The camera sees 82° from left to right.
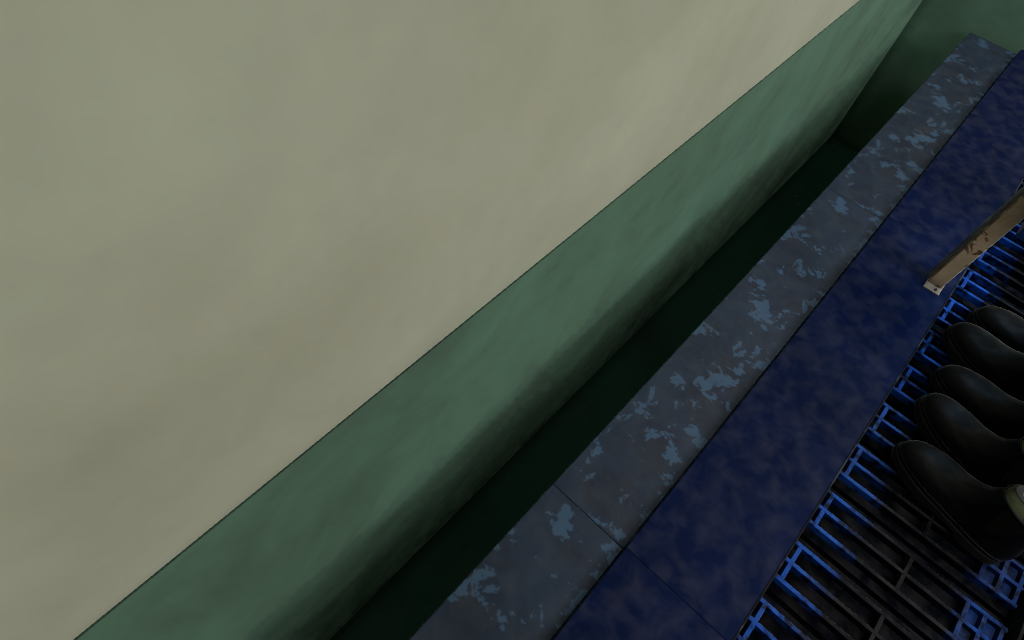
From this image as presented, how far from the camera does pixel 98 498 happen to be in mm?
548

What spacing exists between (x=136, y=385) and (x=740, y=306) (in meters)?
1.353

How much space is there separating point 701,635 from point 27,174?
1.160m

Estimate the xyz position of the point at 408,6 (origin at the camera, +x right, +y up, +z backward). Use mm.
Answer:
(-80, 242, -458)

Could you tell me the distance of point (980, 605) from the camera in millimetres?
1201

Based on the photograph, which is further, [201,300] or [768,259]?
[768,259]

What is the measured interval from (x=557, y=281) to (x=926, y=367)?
104.0cm

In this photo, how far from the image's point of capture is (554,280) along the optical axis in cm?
113.9

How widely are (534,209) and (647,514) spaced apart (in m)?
0.689

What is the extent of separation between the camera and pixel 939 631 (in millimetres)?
1157

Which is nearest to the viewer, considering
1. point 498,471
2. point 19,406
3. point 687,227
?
point 19,406

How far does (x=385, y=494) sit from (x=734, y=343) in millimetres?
884

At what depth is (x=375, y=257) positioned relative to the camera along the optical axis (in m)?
0.640

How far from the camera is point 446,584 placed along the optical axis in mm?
1743

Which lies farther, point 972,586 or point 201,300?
point 972,586

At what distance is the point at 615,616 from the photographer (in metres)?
1.076

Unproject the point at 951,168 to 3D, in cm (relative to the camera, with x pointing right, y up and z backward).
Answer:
(136.4, 47.0, -184.4)

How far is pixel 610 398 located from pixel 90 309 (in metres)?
1.842

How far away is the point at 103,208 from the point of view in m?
0.377

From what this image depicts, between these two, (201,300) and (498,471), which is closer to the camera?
(201,300)

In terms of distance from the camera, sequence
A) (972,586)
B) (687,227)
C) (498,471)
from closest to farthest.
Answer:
(972,586) < (687,227) < (498,471)

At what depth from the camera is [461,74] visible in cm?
55.6

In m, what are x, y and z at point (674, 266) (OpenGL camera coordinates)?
(0.550, 0.181, -2.013)
